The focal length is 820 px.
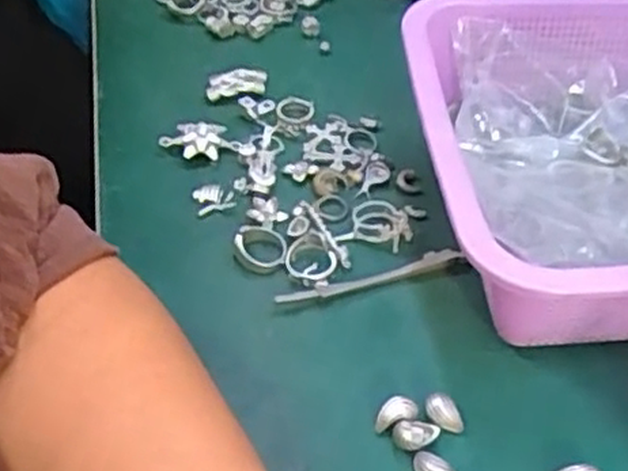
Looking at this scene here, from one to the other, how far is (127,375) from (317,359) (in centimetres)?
11.3

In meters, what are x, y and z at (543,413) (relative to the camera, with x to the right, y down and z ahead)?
(0.104, 0.081, 0.362)

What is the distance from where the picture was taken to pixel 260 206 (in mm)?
439

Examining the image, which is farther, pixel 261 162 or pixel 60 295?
pixel 261 162

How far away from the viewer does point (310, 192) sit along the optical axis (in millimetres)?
456

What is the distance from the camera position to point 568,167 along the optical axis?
42.2cm

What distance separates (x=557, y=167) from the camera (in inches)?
16.47

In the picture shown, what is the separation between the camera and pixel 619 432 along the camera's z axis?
35.8cm

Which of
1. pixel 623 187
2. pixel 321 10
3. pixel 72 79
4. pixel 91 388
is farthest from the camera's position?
pixel 72 79

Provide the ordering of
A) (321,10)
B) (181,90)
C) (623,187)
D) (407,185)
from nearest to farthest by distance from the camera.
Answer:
(623,187)
(407,185)
(181,90)
(321,10)

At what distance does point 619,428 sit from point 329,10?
1.190ft

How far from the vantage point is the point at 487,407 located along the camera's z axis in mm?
364

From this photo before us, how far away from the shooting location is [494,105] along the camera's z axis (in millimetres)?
462

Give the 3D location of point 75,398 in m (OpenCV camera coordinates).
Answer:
(-0.081, 0.056, 0.284)

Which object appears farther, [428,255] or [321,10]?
[321,10]

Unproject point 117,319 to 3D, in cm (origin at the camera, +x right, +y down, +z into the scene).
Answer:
(-7.3, 3.2, 30.9)

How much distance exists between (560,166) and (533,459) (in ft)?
0.52

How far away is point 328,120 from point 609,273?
0.23m

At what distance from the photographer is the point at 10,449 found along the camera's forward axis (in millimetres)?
286

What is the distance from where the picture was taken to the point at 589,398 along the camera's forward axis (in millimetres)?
371

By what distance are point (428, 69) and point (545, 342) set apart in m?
0.15

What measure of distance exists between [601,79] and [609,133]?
38 millimetres

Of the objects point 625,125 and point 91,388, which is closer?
point 91,388
